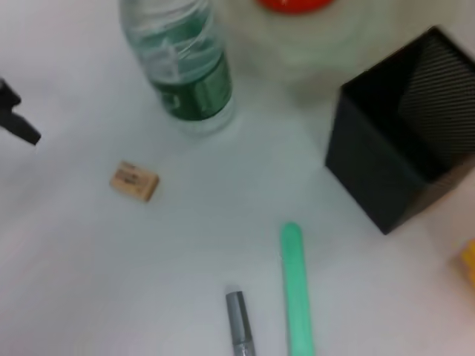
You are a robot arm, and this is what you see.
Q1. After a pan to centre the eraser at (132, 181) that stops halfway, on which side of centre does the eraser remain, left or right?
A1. left

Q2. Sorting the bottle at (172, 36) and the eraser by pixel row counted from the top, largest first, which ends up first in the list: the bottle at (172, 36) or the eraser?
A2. the eraser

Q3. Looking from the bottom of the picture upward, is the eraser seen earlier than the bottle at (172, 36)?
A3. yes

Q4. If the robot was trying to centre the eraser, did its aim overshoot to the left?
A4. no

